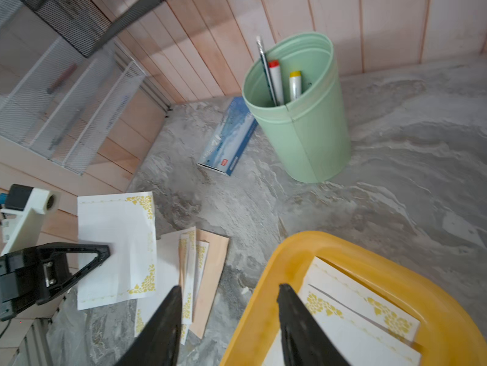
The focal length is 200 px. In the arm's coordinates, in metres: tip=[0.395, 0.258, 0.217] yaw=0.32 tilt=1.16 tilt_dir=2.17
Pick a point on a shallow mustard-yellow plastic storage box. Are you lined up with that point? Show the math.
Shallow mustard-yellow plastic storage box: at (450, 342)
Going straight down, the gripper lands at: (326, 320)
Error right in the image: about 0.098 m
Error up in the image: about -0.017 m
Image right, in the arm's axes = (cos(yaw), sin(yaw)) = (cos(0.32), sin(0.32)) = (0.949, 0.315)
Image up, in the arm's axes = (-sin(yaw), cos(yaw)) = (-0.315, 0.949)
Move = error right * image right + error up * image up = 0.098 * (0.949, 0.315) + (-0.017) * (-0.315, 0.949) = (0.098, 0.015) m
Target = tip + move = (0.395, 0.258) + (0.098, 0.015) = (0.493, 0.273) m
Length of the move = sqrt(0.098^2 + 0.015^2) = 0.099 m
Lined up (within 0.02 m)? 0.099 >= 0.02, so no
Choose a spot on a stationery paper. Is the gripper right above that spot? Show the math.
Stationery paper: at (115, 217)
Going straight down, the gripper lands at: (326, 320)
Error right in the image: about -0.223 m
Error up in the image: about 0.111 m
Image right, in the arm's axes = (cos(yaw), sin(yaw)) = (cos(0.32), sin(0.32)) = (0.949, 0.315)
Image up, in the arm's axes = (-sin(yaw), cos(yaw)) = (-0.315, 0.949)
Move = error right * image right + error up * image up = -0.223 * (0.949, 0.315) + 0.111 * (-0.315, 0.949) = (-0.247, 0.035) m
Target = tip + move = (0.395, 0.258) + (-0.247, 0.035) = (0.148, 0.293) m
Length of the move = sqrt((-0.247)^2 + 0.035^2) = 0.249 m
Lined up (within 0.02 m)? 0.249 >= 0.02, so no
